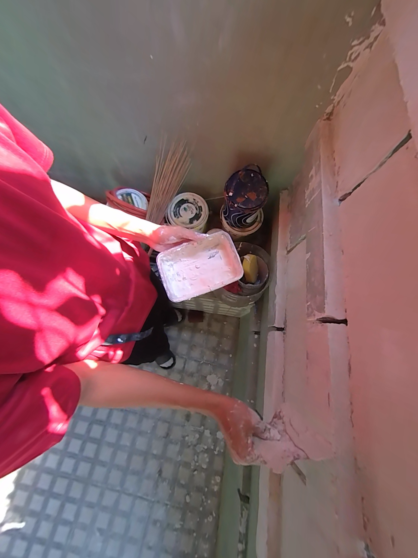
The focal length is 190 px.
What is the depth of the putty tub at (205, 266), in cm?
42.1
